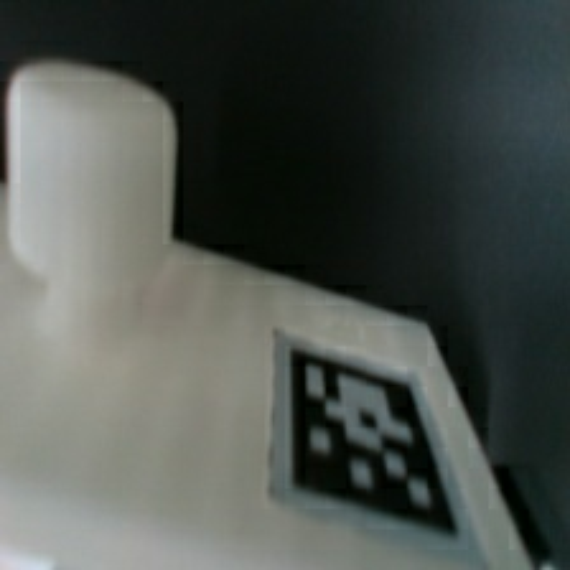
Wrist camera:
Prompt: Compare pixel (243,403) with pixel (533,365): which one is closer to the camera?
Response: pixel (243,403)

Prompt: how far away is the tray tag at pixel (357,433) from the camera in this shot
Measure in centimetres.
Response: 5.4

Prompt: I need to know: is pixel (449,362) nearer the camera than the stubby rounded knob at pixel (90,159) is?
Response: No

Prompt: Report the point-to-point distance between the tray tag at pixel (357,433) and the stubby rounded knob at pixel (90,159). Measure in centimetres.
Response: 3.8

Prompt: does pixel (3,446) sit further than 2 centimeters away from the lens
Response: Yes

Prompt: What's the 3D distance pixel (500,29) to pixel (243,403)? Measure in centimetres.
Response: 5.7

